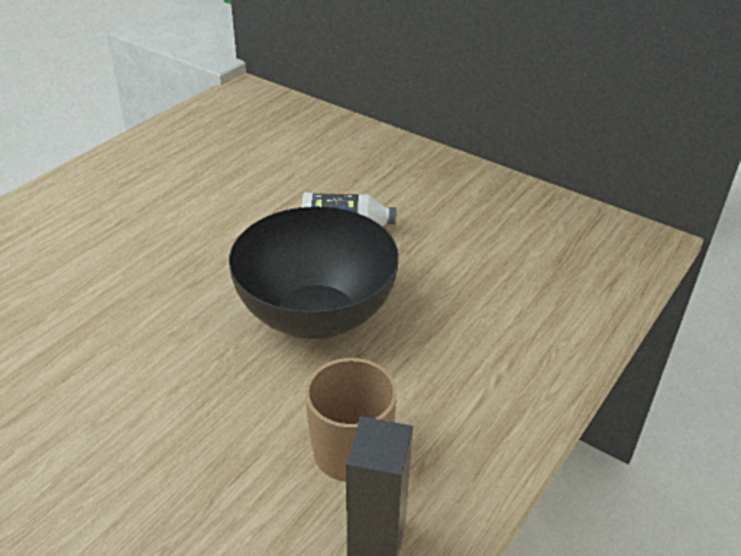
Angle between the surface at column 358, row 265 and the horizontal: 50 deg
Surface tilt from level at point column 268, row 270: 50 deg
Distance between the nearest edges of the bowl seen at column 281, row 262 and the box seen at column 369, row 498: 0.24m
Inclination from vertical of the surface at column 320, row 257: 41 deg
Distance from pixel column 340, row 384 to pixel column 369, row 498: 0.22m
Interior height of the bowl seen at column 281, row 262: 0.11m
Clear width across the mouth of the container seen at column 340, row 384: 0.10m
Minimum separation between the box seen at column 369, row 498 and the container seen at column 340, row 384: 0.04m
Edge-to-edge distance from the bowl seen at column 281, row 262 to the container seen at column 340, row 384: 0.09m
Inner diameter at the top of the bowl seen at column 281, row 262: 0.24m
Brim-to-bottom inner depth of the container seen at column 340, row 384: 0.11m
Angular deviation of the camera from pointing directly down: 50 deg
